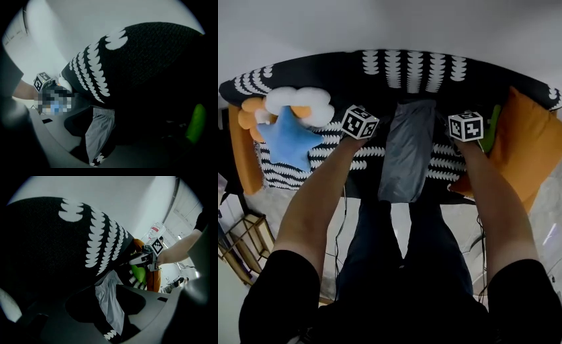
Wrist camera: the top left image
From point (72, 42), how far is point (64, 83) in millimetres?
403

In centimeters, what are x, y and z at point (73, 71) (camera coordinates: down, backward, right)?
(-6.4, -23.5, -17.2)

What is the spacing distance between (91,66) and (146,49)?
0.424 feet

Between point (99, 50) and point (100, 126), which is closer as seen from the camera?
point (99, 50)

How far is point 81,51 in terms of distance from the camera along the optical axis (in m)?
0.147

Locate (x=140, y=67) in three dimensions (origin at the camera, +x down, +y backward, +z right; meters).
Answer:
(-0.025, -0.068, 0.057)

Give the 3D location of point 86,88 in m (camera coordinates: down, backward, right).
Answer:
(0.029, -0.244, -0.097)

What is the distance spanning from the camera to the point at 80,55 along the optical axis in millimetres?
147

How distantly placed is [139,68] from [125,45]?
0.045m

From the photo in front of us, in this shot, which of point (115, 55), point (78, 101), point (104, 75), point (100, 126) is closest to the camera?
point (115, 55)

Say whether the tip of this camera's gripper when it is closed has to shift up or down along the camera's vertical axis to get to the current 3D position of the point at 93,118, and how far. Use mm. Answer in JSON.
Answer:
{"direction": "down", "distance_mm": 133}

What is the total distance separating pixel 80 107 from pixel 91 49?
385 millimetres

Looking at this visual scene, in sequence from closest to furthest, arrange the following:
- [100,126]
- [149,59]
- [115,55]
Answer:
1. [149,59]
2. [115,55]
3. [100,126]

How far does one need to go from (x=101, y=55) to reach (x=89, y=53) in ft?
0.136

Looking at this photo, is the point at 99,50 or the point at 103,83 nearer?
the point at 99,50

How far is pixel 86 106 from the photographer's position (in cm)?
32.0

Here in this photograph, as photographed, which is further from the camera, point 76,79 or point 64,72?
point 64,72

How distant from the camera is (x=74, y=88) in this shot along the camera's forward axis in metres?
0.432

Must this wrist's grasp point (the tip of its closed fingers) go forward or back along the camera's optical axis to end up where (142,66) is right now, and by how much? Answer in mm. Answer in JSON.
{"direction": "back", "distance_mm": 40}

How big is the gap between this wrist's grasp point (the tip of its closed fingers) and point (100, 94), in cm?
7.7

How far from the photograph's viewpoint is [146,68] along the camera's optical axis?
0.063 metres

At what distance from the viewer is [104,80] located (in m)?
0.128

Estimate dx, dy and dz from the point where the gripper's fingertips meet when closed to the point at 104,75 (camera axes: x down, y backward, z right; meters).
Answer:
(-0.073, -0.012, 0.006)

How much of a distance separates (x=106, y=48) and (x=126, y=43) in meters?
0.040

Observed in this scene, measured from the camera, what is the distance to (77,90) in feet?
1.280

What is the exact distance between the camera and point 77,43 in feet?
0.553

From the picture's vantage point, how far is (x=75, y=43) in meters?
0.172
